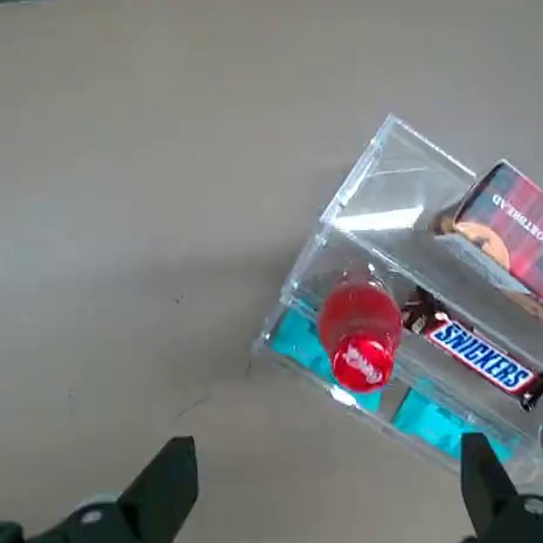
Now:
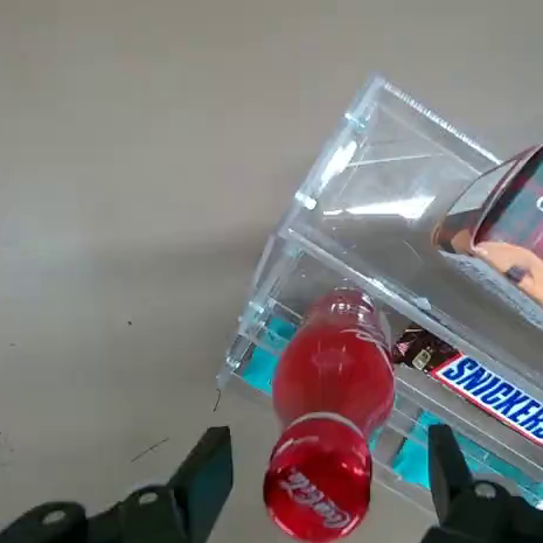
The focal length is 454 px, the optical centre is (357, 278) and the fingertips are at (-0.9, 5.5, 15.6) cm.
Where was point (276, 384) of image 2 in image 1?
[322, 322]
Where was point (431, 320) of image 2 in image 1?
[427, 288]
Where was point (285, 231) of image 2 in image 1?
[325, 219]
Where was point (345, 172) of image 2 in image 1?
[367, 180]
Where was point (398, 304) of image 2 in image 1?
[404, 274]
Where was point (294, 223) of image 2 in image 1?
[333, 215]
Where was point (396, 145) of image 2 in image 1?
[401, 161]
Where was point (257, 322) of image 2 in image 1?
[291, 297]
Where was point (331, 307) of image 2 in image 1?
[354, 279]
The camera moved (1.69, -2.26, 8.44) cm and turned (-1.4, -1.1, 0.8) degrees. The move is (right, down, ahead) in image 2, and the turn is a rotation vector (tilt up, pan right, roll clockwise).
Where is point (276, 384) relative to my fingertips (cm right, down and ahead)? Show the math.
Match in image 1: (322, 322)
Lens distortion: small
Without the rotation = (322, 322) rotated by (1.4, 1.1, -0.8) degrees = (331, 311)
Shift in y = 311 - 384 = -73 px
Pixels from centre = 311 - 278 = 33 px
Depth = (focal length · move down - pixels from centre · move ahead) / shift = (454 · (-2.26) - 33 · 8.44) / (-73) = (-1026.04 - 278.52) / (-73) = -1304.56 / (-73) = 17.9 cm
Right of the camera = (x - centre x) · depth / focal length = (276 - 357) · 17.9 / 454 = -3.2 cm
Down from the camera = (y - centre y) · depth / focal length = (384 - 278) · 17.9 / 454 = 4.2 cm
From the fingertips = (right, down, depth) - fingertips = (-3.2, 4.2, 17.9) - (-0.9, 5.5, 15.6) = (-2.3, -1.3, 2.3) cm
Between the fingers? no
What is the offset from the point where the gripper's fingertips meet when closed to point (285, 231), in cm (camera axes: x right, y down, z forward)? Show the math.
Match in image 1: (325, 219)
Lens distortion: small
Without the rotation = (325, 219) rotated by (1.4, 1.1, -0.8) degrees = (333, 208)
Shift in x = 333 - 285 = 48 px
Pixels from centre = 333 - 357 = -24 px
Depth = (focal length · move right - pixels from centre · move ahead) / shift = (454 · 1.69 - (-24) · 8.44) / 48 = (767.26 - (-202.56)) / 48 = 969.82 / 48 = 20.2 cm
Right of the camera = (x - centre x) · depth / focal length = (285 - 357) · 20.2 / 454 = -3.2 cm
Down from the camera = (y - centre y) · depth / focal length = (231 - 278) · 20.2 / 454 = -2.1 cm
From the fingertips = (right, down, depth) - fingertips = (-3.2, -2.1, 20.2) - (-0.9, 5.5, 15.6) = (-2.3, -7.6, 4.6) cm
Between the fingers? no
